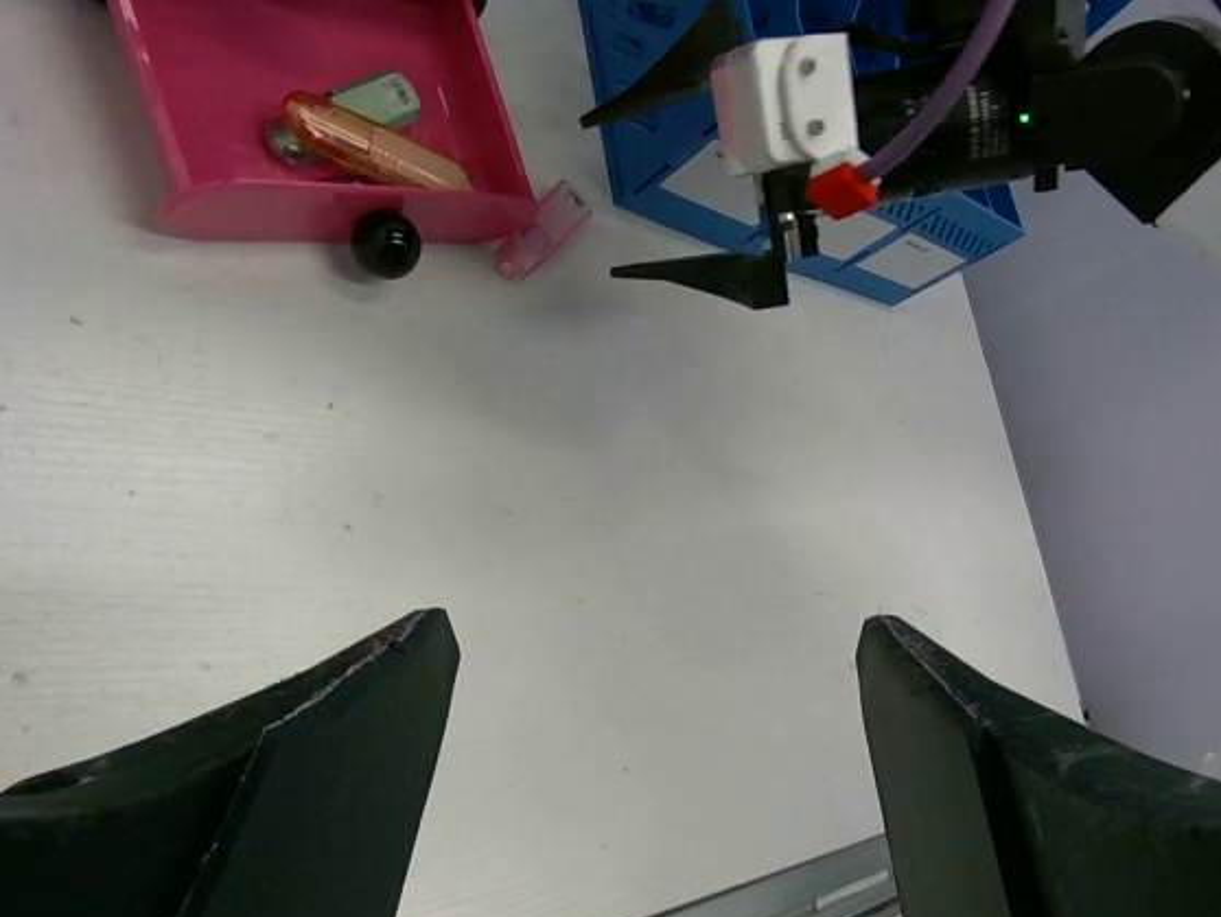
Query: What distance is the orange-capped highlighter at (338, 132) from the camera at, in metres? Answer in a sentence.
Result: Measured from the camera, the orange-capped highlighter at (338, 132) is 0.375 m away.
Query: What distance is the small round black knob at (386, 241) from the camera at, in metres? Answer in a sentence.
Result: Measured from the camera, the small round black knob at (386, 241) is 0.378 m away.
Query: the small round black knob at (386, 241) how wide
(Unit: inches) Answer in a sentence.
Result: The physical width of the small round black knob at (386, 241) comes out to 1.1 in.
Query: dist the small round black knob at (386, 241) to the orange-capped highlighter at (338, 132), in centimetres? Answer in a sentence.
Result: The distance from the small round black knob at (386, 241) to the orange-capped highlighter at (338, 132) is 5.2 cm.
